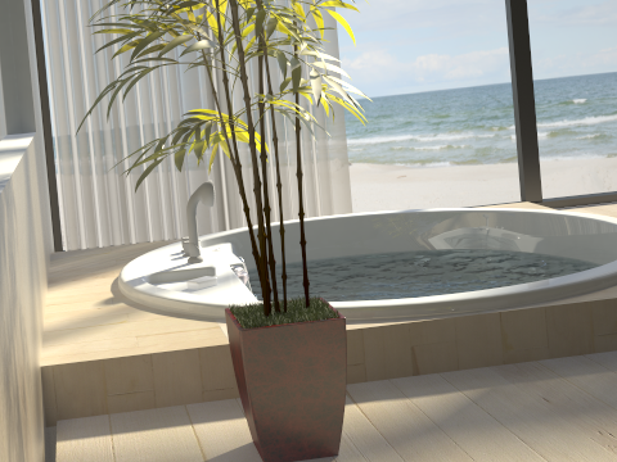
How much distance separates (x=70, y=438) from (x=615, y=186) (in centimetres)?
1390

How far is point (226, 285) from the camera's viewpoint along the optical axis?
3271mm

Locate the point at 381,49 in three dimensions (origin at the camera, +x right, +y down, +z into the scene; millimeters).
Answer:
(977, -2438, 15228)

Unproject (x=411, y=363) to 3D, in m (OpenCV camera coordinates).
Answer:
(0.23, 0.30, 2.70)

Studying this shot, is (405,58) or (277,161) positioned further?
(405,58)

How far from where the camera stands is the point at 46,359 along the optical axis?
2575 millimetres

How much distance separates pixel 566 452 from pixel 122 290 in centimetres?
149

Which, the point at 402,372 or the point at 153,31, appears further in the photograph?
the point at 402,372

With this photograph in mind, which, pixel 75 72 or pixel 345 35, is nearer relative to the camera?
pixel 75 72

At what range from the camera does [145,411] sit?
2573mm

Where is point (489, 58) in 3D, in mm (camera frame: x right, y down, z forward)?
(2410, -2315, 15303)

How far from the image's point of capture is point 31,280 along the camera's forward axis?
8.03ft

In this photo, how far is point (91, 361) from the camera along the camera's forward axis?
254cm

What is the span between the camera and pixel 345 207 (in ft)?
15.6

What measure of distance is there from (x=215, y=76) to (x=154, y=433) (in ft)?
8.00

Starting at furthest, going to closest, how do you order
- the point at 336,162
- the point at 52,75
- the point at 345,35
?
the point at 345,35 > the point at 336,162 > the point at 52,75

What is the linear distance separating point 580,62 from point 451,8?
1.83m

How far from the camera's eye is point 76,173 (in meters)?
4.52

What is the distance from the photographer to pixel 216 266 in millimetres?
3592

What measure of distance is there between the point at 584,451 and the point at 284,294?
1.99 ft

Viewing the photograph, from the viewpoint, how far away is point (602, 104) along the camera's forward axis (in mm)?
15351

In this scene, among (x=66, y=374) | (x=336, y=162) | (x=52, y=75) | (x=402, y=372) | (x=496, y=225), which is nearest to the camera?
(x=66, y=374)

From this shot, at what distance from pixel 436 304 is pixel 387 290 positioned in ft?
2.73
